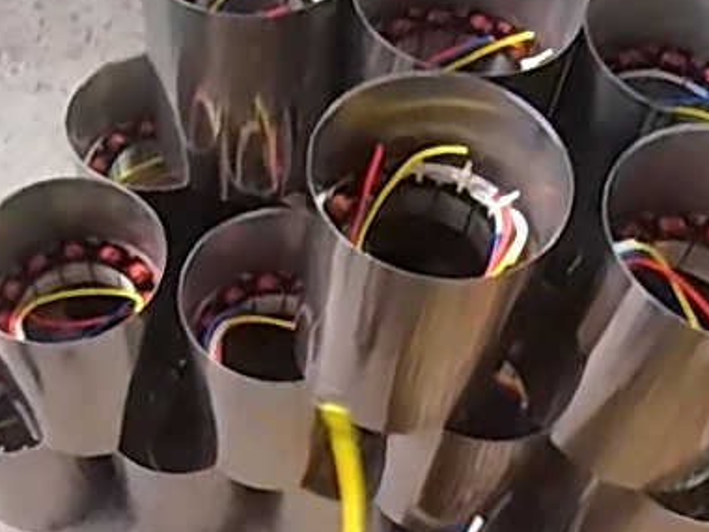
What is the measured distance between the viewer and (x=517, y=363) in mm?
686

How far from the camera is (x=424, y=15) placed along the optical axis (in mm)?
631

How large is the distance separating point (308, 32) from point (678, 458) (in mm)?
307

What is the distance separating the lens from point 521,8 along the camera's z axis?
0.611 m

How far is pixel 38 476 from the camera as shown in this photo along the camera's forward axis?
85.2 cm

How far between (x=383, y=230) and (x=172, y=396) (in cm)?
26.2

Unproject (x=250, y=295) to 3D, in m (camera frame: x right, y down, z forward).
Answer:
(-0.070, 0.020, 0.704)

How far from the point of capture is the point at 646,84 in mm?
626

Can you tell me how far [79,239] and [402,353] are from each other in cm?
26.5

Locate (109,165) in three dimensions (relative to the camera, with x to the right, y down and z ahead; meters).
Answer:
(-0.179, -0.074, 0.754)

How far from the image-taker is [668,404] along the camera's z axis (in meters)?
0.552

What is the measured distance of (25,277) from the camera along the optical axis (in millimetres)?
690

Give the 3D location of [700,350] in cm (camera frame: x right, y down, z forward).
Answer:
(16.4, 4.0, 51.0)

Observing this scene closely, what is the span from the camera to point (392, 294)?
523 mm

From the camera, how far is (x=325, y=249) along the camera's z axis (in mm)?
510

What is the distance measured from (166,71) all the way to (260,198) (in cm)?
10.9
